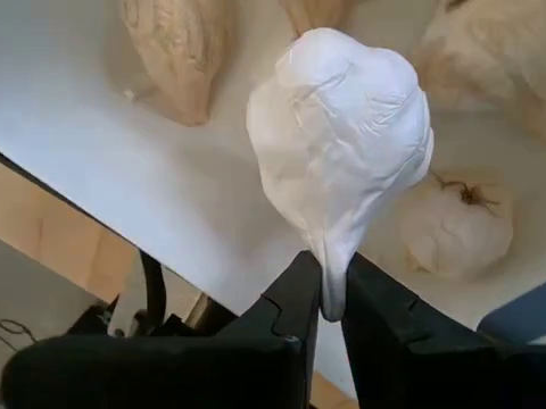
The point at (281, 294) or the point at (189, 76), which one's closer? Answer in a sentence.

Depth-wise, of the point at (189, 76) and the point at (281, 294), the nearer is the point at (281, 294).

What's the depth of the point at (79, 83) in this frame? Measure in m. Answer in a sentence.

Seen from the camera, the point at (79, 83) lies at a depth of 0.142 m.

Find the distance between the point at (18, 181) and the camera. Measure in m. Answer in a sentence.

The point at (18, 181) has a depth from the camera of 0.261 m.

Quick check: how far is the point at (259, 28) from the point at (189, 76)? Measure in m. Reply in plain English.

Straight-line distance, the point at (259, 28) to the point at (189, 76): 0.032 m.

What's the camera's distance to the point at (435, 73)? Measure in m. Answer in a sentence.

The distance from the camera to the point at (435, 73) comes out to 0.109 m.

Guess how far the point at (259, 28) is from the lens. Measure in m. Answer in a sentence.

Measured from the camera, the point at (259, 28) is 0.133 m away.

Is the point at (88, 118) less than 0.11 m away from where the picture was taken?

nope

